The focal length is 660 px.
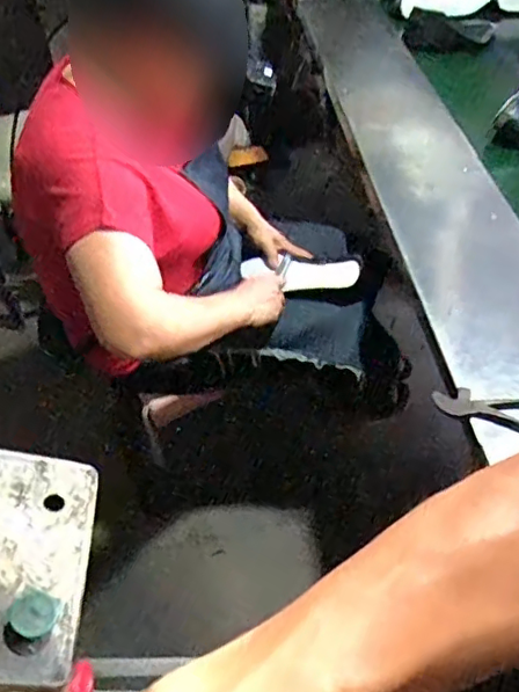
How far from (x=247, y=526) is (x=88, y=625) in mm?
400

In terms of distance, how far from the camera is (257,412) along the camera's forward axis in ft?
4.335

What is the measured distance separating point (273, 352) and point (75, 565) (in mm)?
618

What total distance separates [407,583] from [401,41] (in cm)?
176.5

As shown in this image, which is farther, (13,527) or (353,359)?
(353,359)

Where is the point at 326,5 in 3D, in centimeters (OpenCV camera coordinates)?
(18.3, -93.2, 178.8)

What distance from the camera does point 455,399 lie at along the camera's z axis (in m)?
0.851

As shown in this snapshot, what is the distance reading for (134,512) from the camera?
1.468m

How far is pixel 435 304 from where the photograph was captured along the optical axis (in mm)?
991

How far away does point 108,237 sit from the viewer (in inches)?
35.21

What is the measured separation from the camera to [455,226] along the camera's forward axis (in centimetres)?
163.7

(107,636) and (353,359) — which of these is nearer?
(353,359)

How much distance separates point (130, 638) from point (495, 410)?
3.417 ft

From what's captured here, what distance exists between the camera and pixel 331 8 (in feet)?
5.848

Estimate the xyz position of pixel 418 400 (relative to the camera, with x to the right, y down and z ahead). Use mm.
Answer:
(300, 102, 1224)

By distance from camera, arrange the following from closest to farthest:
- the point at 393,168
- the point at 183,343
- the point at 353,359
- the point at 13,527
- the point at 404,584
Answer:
1. the point at 404,584
2. the point at 13,527
3. the point at 183,343
4. the point at 353,359
5. the point at 393,168

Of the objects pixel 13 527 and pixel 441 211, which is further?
pixel 441 211

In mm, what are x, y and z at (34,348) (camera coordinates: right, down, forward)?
(-460, 5, 1371)

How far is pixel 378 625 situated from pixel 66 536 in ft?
1.597

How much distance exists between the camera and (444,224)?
5.371ft

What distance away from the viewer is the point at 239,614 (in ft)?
4.956

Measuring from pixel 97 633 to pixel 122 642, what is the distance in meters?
0.057

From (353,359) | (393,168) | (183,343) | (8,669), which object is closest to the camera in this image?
(8,669)
